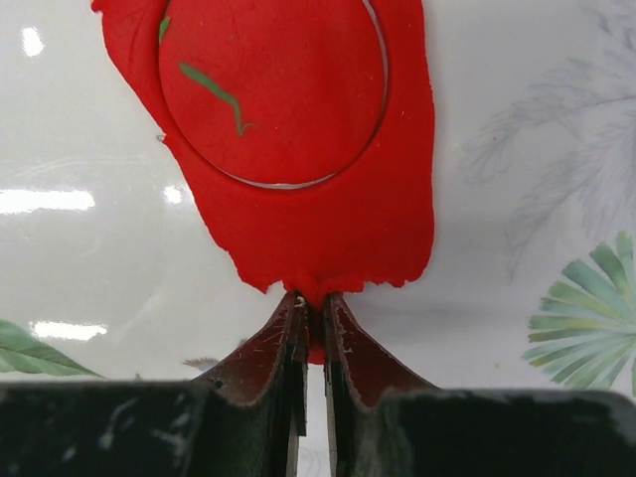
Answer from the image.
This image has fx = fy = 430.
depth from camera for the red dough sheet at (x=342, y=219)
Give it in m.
0.137 meters
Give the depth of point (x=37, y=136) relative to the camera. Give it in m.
0.140 meters
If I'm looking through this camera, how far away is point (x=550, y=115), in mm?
123 millimeters
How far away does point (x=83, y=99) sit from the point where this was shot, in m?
0.134 meters
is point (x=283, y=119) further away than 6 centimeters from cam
Yep
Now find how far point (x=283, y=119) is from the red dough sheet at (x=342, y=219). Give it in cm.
3.6 centimeters
